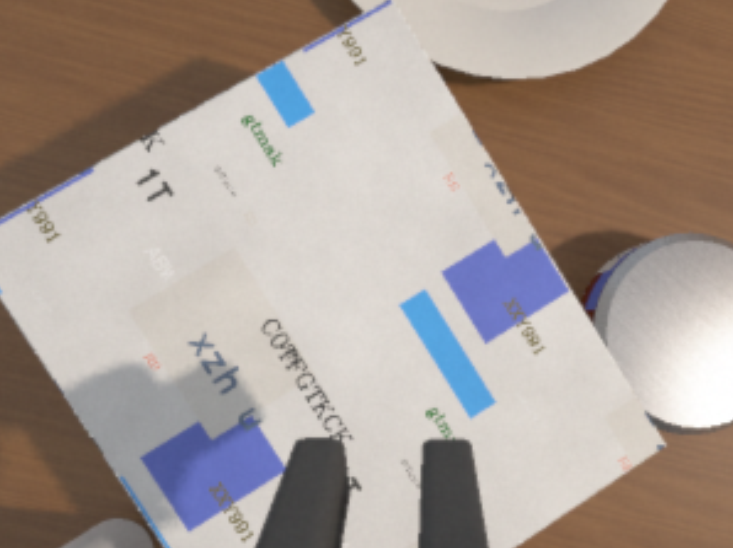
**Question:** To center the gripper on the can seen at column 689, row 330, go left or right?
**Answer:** Right.

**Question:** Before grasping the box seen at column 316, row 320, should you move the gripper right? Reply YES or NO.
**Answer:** NO

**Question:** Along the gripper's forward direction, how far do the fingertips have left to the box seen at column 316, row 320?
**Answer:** 6.4 cm or so.

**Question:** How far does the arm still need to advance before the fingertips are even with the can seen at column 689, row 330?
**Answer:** That'd be 11.9 cm.

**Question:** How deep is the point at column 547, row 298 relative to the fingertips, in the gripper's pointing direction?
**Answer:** I'd say 7.2 cm.

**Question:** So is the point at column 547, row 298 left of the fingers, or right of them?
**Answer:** Easy: right.

